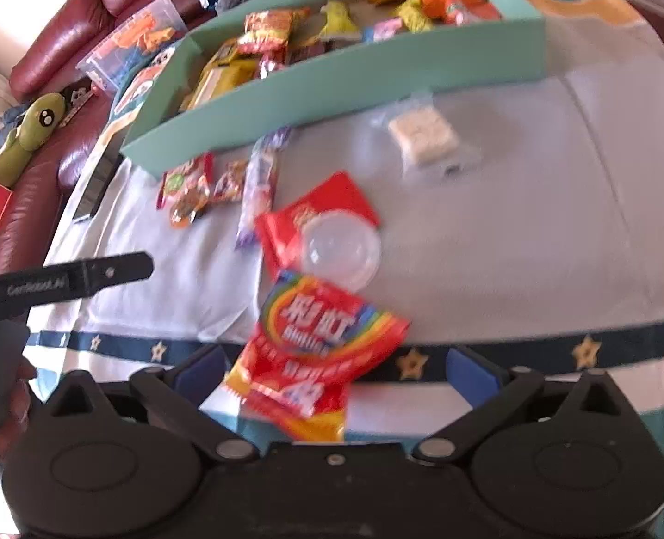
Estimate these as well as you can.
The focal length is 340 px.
What's the z-distance of pixel (x=257, y=87) from the camera (cm)? Answer in JSON. Answer: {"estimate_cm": 22.7}
Pixel (x=511, y=182) is further than pixel (x=628, y=298) by how much (cm)? Answer in JSON. Answer: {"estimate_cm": 5.1}
Estimate the distance from the camera to pixel (x=111, y=165). Give it in cm. Answer in JSON. Answer: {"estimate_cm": 38.1}
Tell me how far into the scene pixel (x=399, y=377) sits, measured from the camera. Give it in cm. Answer in JSON. Answer: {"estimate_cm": 16.7}
How far off is pixel (x=401, y=423) from whoever took this picture (cm)? Answer in JSON. Answer: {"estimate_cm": 15.7}
